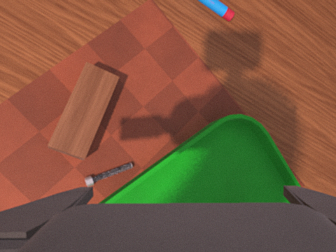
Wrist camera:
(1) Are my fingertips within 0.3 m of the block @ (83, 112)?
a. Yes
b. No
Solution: a.
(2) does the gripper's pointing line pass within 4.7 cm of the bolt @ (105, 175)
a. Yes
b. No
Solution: b.
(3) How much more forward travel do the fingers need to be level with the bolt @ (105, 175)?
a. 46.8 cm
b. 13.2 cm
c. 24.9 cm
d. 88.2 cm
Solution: b.
